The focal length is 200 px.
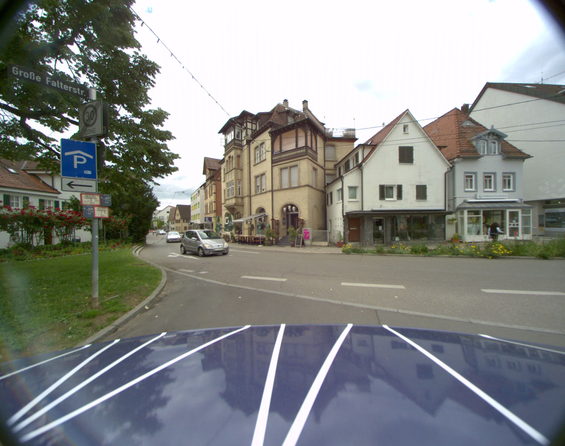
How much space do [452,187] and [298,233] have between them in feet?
41.1

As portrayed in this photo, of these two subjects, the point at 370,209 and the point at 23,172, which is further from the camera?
the point at 23,172

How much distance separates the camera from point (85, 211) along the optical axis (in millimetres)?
16295

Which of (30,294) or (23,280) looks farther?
(23,280)

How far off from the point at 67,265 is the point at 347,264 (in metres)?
11.7

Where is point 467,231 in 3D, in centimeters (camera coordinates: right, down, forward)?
(1385, 45, 1492)

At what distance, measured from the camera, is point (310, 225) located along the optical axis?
17.6 m

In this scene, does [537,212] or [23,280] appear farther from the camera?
[537,212]

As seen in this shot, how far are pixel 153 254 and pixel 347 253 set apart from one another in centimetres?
1331

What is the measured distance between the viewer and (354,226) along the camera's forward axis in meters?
15.5

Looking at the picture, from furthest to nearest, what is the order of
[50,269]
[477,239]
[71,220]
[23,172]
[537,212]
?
[23,172] > [537,212] > [477,239] > [71,220] > [50,269]

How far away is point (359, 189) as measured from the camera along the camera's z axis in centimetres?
1509

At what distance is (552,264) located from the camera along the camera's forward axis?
816cm

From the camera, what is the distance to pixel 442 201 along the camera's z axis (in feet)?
49.5

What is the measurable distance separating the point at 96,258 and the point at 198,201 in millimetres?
47234

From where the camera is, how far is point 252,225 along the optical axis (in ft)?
75.1

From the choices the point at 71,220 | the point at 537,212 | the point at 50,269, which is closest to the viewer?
the point at 50,269

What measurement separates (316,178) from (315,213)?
344cm

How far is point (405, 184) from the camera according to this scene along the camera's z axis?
14.9 m

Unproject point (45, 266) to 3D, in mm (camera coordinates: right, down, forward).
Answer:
(-9603, 1662, 8009)

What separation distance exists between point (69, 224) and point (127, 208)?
534cm

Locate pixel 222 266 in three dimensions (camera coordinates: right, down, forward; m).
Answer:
(-2.69, 1.83, 8.73)

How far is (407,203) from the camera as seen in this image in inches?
587
